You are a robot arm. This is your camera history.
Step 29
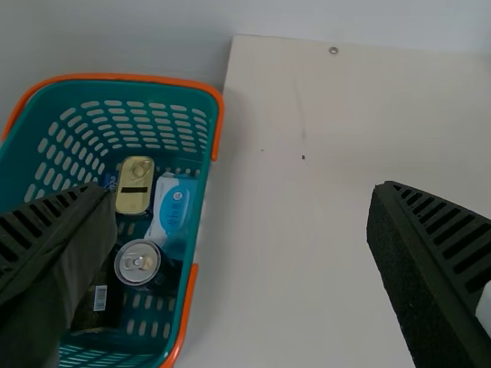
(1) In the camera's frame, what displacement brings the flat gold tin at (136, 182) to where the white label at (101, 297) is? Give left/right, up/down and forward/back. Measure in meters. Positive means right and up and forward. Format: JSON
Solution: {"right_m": -0.012, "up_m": -0.152, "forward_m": -0.098}
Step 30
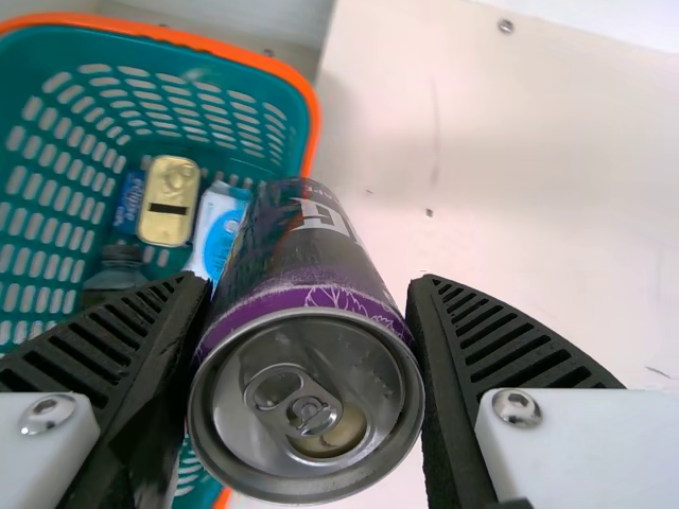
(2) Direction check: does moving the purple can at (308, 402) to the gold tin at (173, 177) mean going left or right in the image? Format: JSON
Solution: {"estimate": "left"}
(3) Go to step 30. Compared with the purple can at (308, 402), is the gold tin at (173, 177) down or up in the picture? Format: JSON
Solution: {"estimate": "up"}
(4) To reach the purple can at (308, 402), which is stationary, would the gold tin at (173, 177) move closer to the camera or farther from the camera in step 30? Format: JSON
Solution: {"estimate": "closer"}
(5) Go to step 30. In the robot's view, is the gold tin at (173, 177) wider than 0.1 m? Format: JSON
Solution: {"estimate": false}
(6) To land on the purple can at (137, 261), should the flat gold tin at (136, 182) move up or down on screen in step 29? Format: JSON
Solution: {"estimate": "down"}
